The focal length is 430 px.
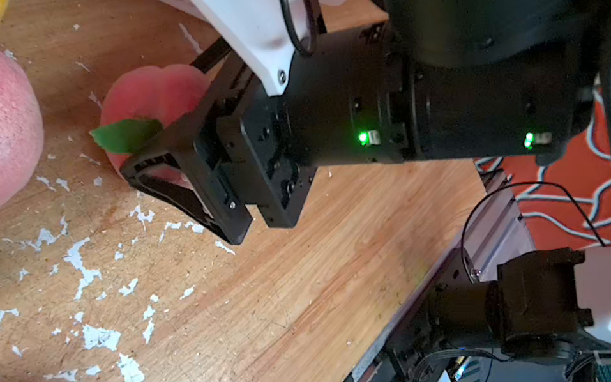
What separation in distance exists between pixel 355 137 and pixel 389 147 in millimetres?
14

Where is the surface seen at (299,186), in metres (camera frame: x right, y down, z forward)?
(-0.004, -0.001, 0.208)

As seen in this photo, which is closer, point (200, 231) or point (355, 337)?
point (200, 231)

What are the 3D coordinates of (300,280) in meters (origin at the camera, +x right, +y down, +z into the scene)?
(-0.005, 0.070, 0.356)

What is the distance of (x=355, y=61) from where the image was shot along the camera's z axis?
0.589 feet

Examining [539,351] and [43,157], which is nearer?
[43,157]

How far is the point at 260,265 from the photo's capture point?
332mm

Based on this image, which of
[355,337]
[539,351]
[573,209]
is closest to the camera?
[355,337]

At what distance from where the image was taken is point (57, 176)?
239mm

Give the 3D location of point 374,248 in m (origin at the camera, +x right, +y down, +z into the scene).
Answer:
(0.066, 0.055, 0.440)

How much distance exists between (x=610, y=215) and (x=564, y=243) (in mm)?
68

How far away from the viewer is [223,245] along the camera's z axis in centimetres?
31.1

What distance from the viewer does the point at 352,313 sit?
0.391 metres

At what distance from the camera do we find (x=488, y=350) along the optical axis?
1.493 feet

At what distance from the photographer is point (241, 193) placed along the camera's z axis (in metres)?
0.198

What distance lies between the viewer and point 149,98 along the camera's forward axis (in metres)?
0.225

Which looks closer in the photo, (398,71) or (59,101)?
(398,71)

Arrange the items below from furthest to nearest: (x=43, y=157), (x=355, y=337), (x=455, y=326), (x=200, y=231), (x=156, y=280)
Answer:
(x=455, y=326) → (x=355, y=337) → (x=200, y=231) → (x=156, y=280) → (x=43, y=157)

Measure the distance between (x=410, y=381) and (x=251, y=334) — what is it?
0.193m

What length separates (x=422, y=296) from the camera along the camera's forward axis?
47.6 cm

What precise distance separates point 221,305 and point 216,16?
195mm

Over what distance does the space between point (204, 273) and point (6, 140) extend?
6.17 inches

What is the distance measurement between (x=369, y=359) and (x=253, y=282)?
0.146m
